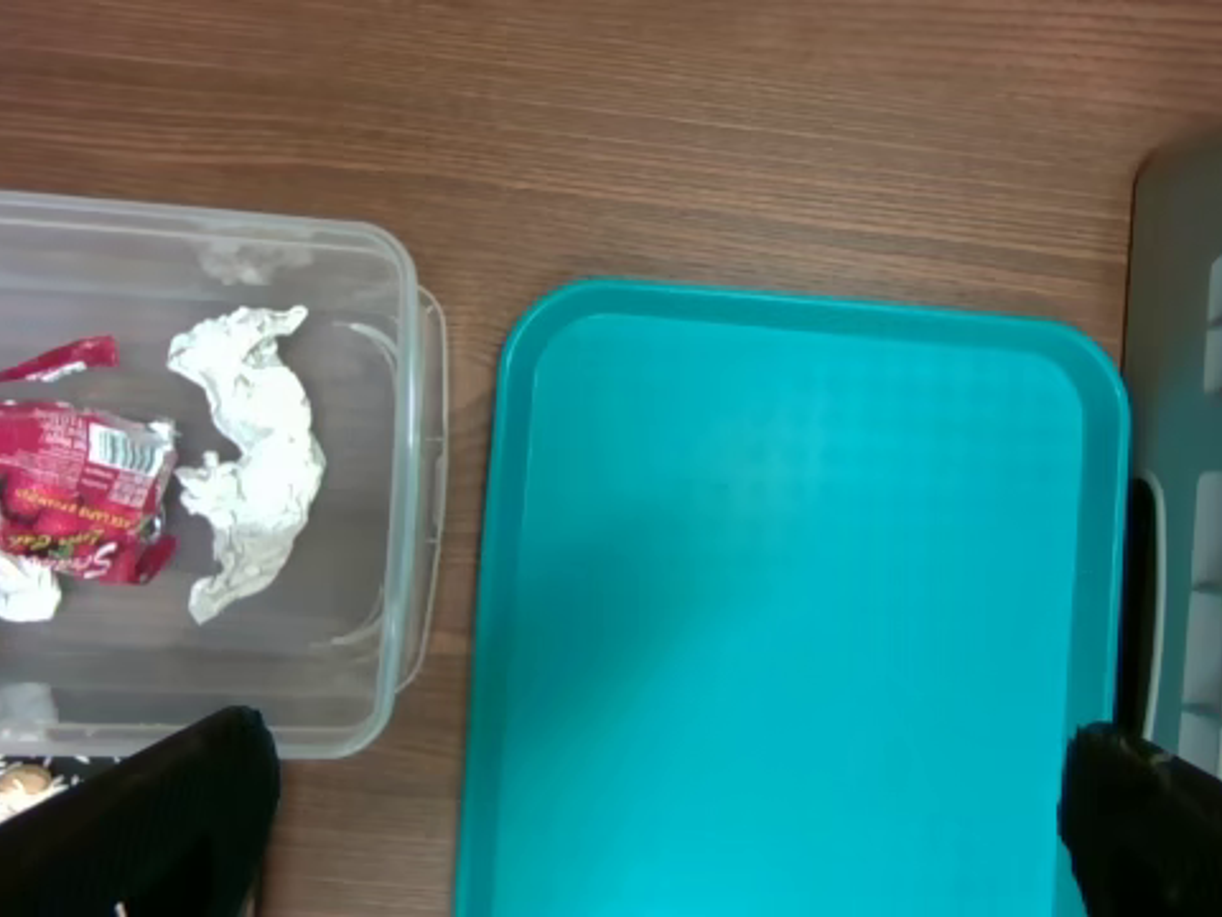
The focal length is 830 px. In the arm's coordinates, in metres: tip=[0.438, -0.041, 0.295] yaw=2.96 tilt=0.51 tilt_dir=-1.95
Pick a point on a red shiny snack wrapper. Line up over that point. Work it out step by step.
Red shiny snack wrapper: at (44, 472)
Spot straight below the gripper: (602, 560)
Gap right in the image ≈ -0.237 m
Gap up in the image ≈ 0.039 m
Image right, in the arm's axes = (cos(yaw), sin(yaw)) = (cos(2.96), sin(2.96)) = (-0.984, 0.181)
Image up, in the arm's axes = (-sin(yaw), cos(yaw)) = (-0.181, -0.984)
Move = gap right × image right + gap up × image up = -0.237 × (-0.984, 0.181) + 0.039 × (-0.181, -0.984) = (0.226, -0.081) m
New position = tip + move = (0.438, -0.041) + (0.226, -0.081) = (0.664, -0.122) m
Distance to move = √(0.226² + (-0.081)²) = 0.240 m
Lined up before the move (within 0.02 m)? 0.240 ≥ 0.02, so no
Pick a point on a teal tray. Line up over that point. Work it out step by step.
Teal tray: at (803, 520)
Spot straight below the gripper: (602, 560)
Gap right in the image ≈ 0.096 m
Gap up in the image ≈ 0.019 m
Image right, in the arm's axes = (cos(yaw), sin(yaw)) = (cos(2.96), sin(2.96)) = (-0.984, 0.181)
Image up, in the arm's axes = (-sin(yaw), cos(yaw)) = (-0.181, -0.984)
Move = gap right × image right + gap up × image up = 0.096 × (-0.984, 0.181) + 0.019 × (-0.181, -0.984) = (-0.098, -0.001) m
New position = tip + move = (0.438, -0.041) + (-0.098, -0.001) = (0.340, -0.042) m
Distance to move = √((-0.098)² + (-0.001)²) = 0.098 m
Lined up before the move (within 0.02 m)? 0.098 ≥ 0.02, so no
